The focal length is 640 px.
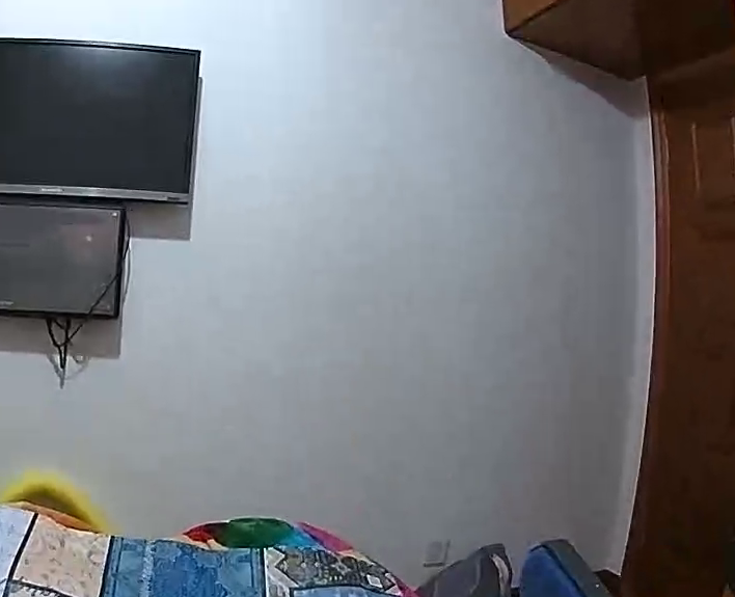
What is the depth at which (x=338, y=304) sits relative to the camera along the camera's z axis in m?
1.851

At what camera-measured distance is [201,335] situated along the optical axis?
66.41 inches

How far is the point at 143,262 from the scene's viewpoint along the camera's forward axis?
1629 millimetres

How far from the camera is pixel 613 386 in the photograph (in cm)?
229.4

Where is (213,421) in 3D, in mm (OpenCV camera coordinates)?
(-420, 335, 1692)

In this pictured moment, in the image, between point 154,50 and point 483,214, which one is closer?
point 154,50

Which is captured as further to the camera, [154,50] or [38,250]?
[154,50]

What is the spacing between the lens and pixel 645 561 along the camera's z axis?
2.125m

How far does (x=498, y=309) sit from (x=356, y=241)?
54.3cm

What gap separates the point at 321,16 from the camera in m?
1.866

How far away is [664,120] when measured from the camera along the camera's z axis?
7.435 feet

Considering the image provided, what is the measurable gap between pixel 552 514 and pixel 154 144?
5.973 ft

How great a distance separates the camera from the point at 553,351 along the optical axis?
217.2 cm

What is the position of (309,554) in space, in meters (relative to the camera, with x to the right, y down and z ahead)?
(-0.089, 0.433, 1.019)

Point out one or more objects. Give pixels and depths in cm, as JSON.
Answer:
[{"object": "dark television", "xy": [61, 123], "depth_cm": 148.0}, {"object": "smaller screen", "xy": [49, 260], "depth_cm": 145.5}]

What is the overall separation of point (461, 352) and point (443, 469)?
0.377 metres

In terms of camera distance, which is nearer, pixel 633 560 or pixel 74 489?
pixel 74 489

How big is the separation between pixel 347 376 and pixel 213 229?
0.570m
